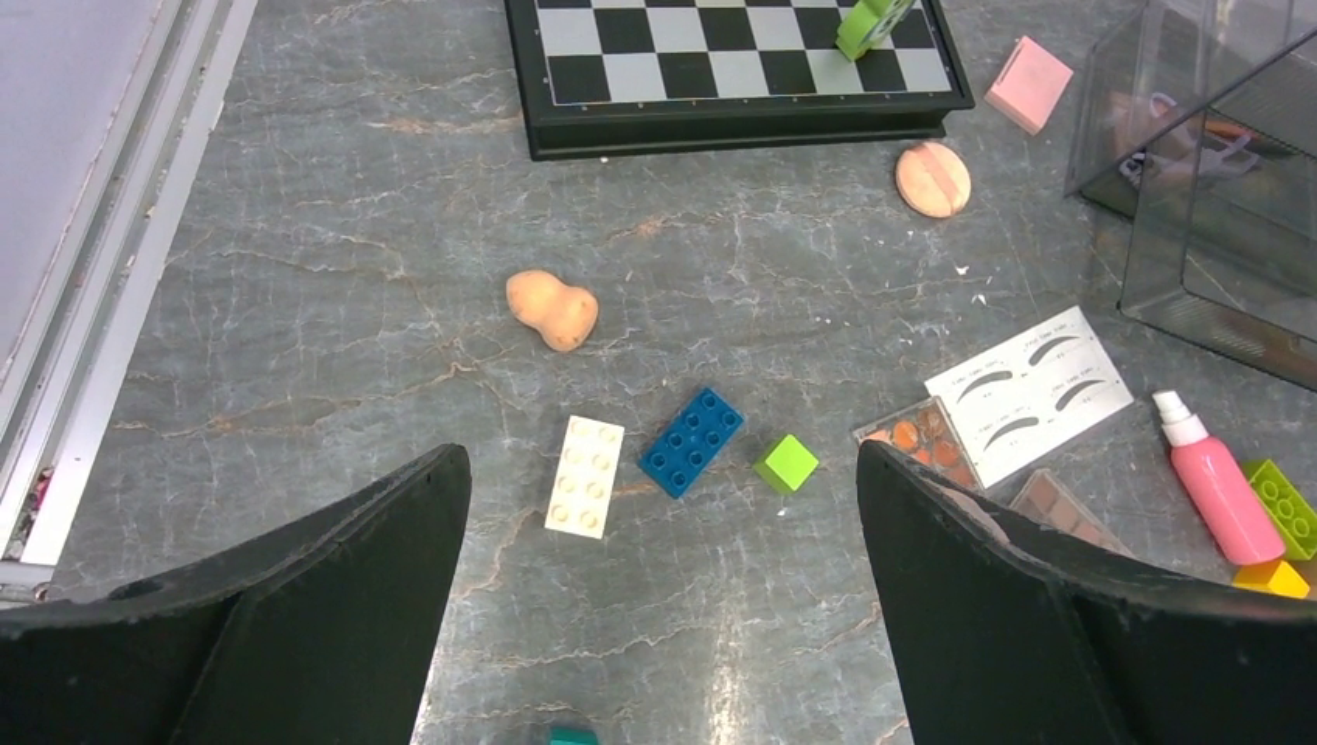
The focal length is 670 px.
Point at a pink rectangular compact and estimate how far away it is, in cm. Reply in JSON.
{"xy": [1027, 89], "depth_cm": 53.1}
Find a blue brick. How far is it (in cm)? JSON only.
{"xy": [674, 461], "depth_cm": 39.3}
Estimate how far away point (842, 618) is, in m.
0.40
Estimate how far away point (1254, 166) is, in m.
0.49
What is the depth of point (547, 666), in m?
0.36
